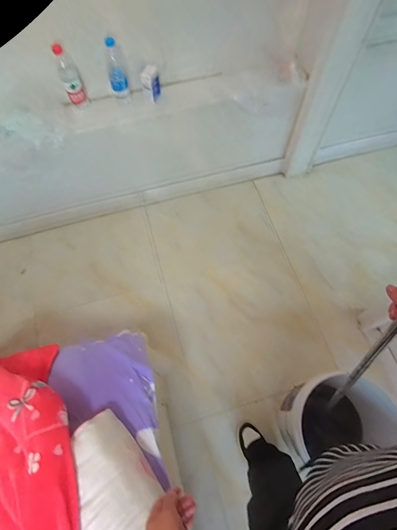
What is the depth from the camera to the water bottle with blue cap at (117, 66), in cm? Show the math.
Edges: (110, 36), (122, 97)
Real size parallel to the image plane ≈ 22.3 cm
Apparent size = √((122 − 110)² + (97 − 36)²) = 62 px
Focal length ≈ 300 px
Depth = focal length × real size ÷ apparent size = 300 × 22.3 ÷ 62 = 107.9 cm
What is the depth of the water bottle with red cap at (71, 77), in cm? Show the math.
Edges: (56, 41), (81, 104)
Real size parallel to the image plane ≈ 24.1 cm
Apparent size = √((81 − 56)² + (104 − 41)²) = 68 px
Depth = focal length × real size ÷ apparent size = 300 × 24.1 ÷ 68 = 106.3 cm
